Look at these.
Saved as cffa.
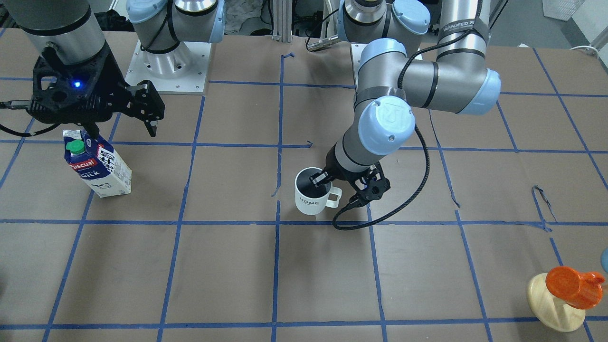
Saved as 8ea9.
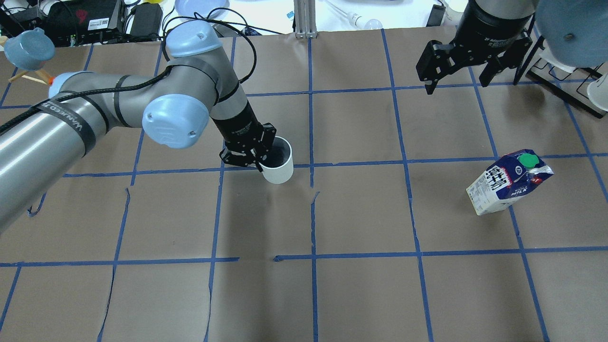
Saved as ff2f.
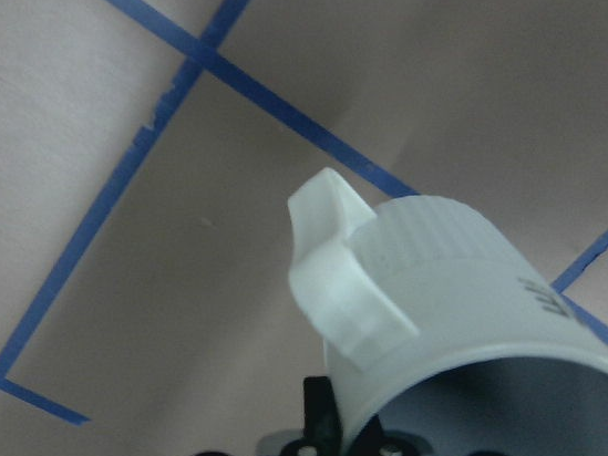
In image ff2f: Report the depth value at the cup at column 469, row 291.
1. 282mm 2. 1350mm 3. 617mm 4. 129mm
4. 129mm
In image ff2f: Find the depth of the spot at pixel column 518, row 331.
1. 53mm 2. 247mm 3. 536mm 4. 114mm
4. 114mm
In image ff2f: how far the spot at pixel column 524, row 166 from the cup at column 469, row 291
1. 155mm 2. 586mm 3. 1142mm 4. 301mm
1. 155mm
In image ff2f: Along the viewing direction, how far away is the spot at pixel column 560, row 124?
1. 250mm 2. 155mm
1. 250mm
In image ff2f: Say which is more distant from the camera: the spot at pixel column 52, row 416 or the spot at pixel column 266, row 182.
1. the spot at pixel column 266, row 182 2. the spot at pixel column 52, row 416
2. the spot at pixel column 52, row 416
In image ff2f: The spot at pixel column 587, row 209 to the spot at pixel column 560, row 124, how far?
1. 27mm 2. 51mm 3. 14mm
2. 51mm
